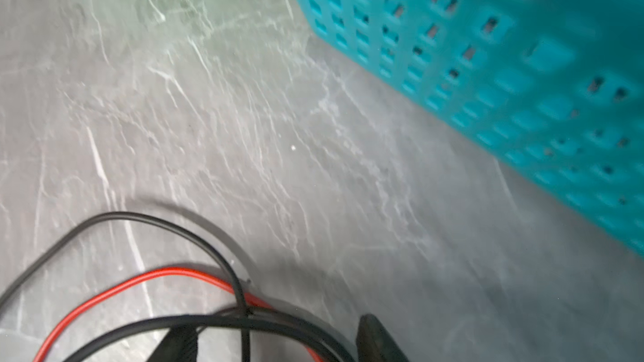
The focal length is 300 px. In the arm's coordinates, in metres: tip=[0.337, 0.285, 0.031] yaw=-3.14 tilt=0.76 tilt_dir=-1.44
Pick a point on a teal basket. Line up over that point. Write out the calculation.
Teal basket: at (536, 13)
Going straight down, the gripper lands at: (291, 320)
Offset right in the picture ≈ 0.049 m
Offset up in the picture ≈ 0.058 m
Picture right, in the arm's axes = (cos(yaw), sin(yaw)) = (cos(-3.14), sin(-3.14)) = (-1.000, -0.002)
Picture up, in the arm's axes = (-sin(yaw), cos(yaw)) = (0.002, -1.000)
Move = offset right * picture right + offset up * picture up = 0.049 * (-1.000, -0.002) + 0.058 * (0.002, -1.000) = (-0.049, -0.058) m
Target = tip + move = (0.337, 0.285) + (-0.049, -0.058) = (0.288, 0.227) m
Distance to move = sqrt((-0.049)^2 + (-0.058)^2) = 0.076 m
Lined up already (within 0.02 m)? 0.076 >= 0.02, so no
